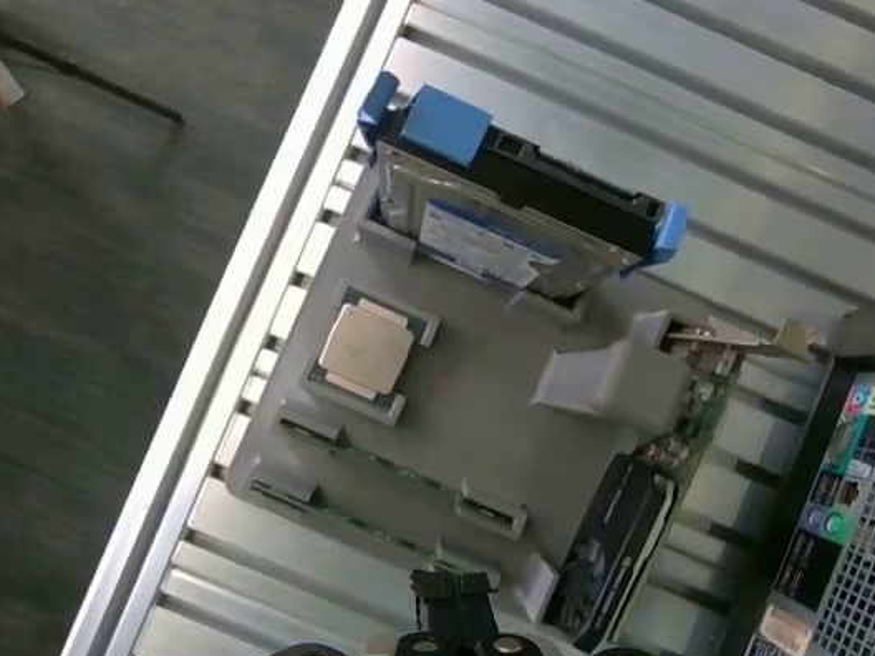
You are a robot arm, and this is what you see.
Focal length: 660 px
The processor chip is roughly 4.3 cm across.
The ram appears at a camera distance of 35.9 cm.
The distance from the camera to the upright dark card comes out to 30.6 cm.
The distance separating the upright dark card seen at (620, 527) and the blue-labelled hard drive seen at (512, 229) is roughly 15.2 cm.
